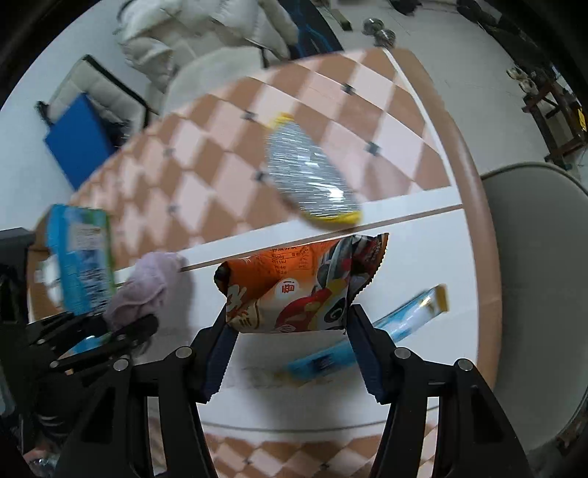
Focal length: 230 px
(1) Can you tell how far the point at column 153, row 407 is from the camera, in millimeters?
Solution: Around 264mm
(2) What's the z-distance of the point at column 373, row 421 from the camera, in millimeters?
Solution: Around 195mm
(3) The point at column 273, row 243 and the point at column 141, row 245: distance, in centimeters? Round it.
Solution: Around 19cm
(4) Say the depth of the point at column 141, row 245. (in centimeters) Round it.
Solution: Around 26cm
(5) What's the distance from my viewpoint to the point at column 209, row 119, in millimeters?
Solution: Around 241mm
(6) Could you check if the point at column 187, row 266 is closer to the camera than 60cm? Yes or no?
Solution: Yes
